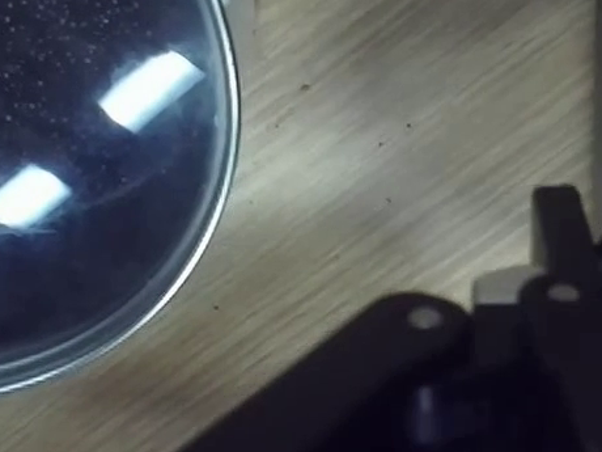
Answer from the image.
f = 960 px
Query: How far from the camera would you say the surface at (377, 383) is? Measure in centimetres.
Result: Approx. 10.8 centimetres
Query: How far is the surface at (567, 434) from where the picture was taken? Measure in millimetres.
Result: Approx. 94 millimetres
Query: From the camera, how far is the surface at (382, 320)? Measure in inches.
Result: Approx. 4.7 inches
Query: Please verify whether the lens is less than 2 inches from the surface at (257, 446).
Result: Nope
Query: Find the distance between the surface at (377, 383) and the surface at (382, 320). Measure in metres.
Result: Approx. 0.014 metres
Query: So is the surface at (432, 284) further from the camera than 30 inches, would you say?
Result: Nope
